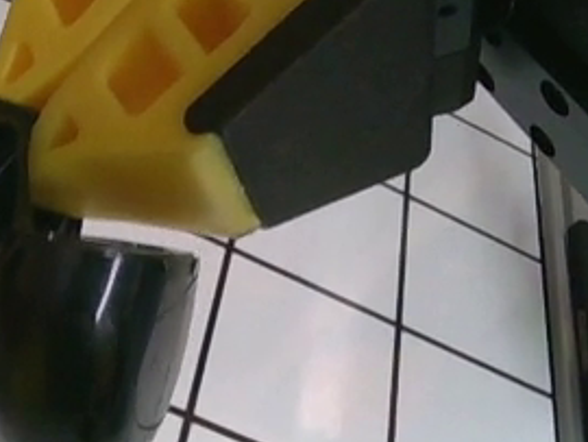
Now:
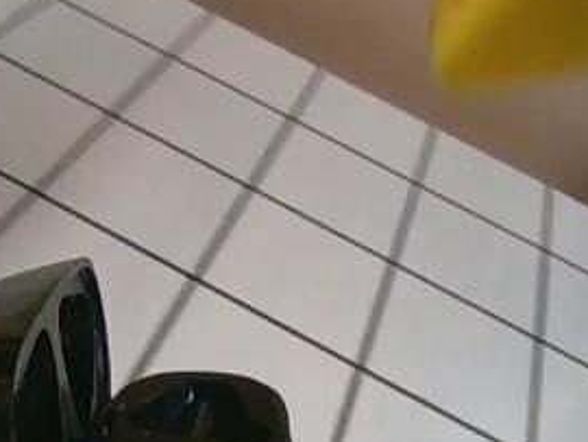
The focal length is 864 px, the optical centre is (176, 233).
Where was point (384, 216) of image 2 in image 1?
hidden
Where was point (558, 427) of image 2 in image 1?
[421, 287]
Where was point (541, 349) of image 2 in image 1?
[409, 208]
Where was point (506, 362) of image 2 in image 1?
[372, 223]
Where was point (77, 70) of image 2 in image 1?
out of view
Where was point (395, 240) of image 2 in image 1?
hidden
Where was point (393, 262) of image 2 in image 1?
hidden
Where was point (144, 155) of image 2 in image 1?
out of view
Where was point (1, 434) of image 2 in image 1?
on the gripper
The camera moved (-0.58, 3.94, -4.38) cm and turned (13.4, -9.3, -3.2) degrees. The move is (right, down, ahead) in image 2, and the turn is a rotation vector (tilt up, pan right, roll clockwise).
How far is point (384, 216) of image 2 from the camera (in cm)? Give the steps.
In image 1: hidden, so can't triangulate
Depth by eye ≈ 56.9 cm
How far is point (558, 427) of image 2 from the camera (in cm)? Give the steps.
In image 1: (421, 287)
Lens distortion: small
Without the rotation = (421, 287) rotated by (-13.4, 9.3, 3.2) degrees = (588, 527)
Disparity in y = 527 - 427 = 100 px
Pixels from centre = 527 - 233 = 294 px
Depth = (focal length · move down - pixels from centre · move ahead) / disparity = (864 · 3.94 - 294 · (-4.38)) / 100 = (3404.16 - (-1287.72)) / 100 = 4691.88 / 100 = 46.9 cm
